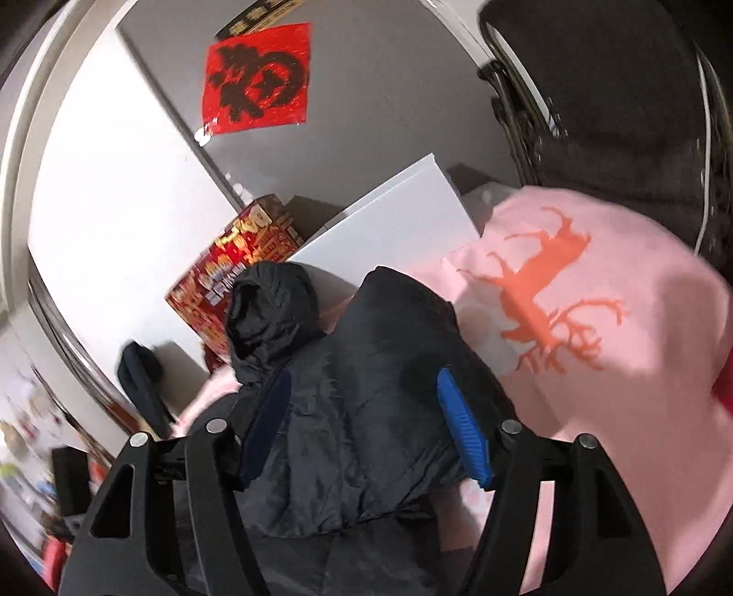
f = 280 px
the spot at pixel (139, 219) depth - 734 mm
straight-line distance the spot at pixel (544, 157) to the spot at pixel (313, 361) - 554 mm
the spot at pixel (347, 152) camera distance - 651 mm
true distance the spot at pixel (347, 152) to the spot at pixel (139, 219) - 762 mm
